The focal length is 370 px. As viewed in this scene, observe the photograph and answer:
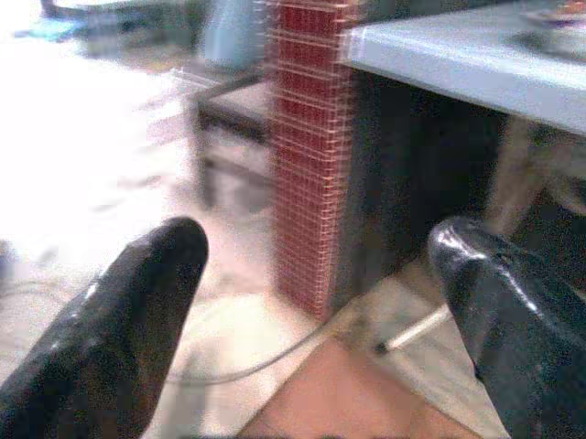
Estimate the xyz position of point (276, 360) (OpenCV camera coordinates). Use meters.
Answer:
(-0.048, 0.345, 0.920)

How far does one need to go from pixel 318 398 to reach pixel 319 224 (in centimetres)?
40.4

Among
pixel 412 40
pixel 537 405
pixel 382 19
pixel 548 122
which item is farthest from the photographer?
pixel 382 19

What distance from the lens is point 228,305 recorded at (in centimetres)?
103.8

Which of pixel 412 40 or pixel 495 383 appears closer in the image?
pixel 495 383

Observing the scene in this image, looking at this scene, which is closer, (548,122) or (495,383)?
(495,383)

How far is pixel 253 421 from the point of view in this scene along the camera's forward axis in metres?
0.821

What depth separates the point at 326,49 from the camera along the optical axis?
1.876 feet

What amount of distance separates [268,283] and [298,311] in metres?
0.128

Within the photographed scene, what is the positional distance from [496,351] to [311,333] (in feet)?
3.099

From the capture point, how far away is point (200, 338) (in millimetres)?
959

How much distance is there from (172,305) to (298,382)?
2.901ft

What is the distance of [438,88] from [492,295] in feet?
1.427

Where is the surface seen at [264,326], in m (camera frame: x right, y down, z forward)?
(-0.083, 0.280, 0.993)

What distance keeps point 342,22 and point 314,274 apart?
55.5 cm

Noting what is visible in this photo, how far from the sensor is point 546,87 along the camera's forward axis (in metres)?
0.369

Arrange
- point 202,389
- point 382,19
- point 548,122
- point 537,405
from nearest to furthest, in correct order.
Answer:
point 537,405 → point 548,122 → point 382,19 → point 202,389

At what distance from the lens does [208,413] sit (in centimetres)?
82.6

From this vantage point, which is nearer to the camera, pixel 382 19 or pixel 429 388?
pixel 382 19

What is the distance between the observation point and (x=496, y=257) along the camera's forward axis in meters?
0.077

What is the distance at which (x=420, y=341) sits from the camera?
0.973 meters

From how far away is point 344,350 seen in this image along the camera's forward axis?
94.8cm

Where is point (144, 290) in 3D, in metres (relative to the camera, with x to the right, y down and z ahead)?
(-0.028, 0.013, 0.068)
